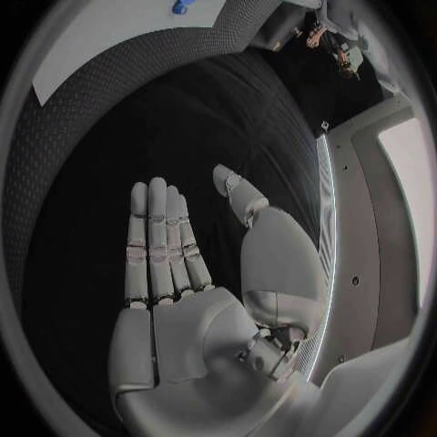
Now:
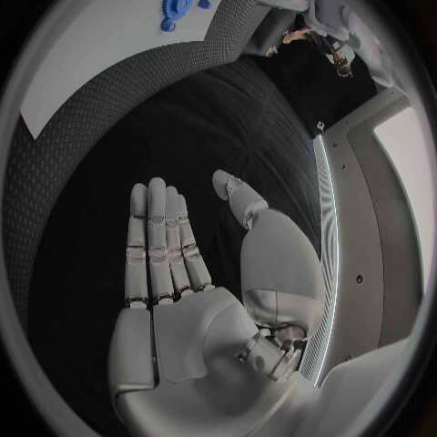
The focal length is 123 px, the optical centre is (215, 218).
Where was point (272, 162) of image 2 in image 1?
[275, 156]
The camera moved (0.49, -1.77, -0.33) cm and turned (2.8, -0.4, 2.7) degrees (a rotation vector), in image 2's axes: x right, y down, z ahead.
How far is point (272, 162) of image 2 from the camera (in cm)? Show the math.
Same point in image 1: (275, 156)
Lens distortion: too large to triangulate
Estimated depth: about 105.8 cm
